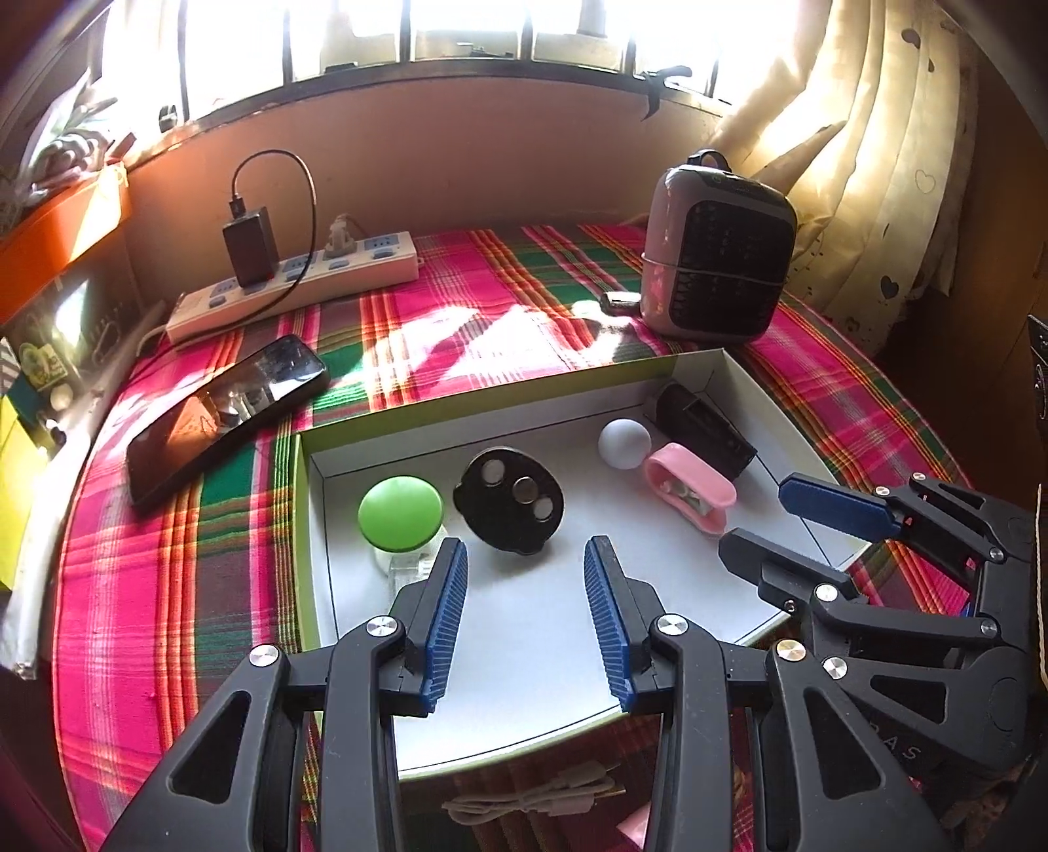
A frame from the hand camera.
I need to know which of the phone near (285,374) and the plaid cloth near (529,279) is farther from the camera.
the plaid cloth

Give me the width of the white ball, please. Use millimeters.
approx. 26 millimetres

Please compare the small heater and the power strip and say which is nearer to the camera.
the small heater

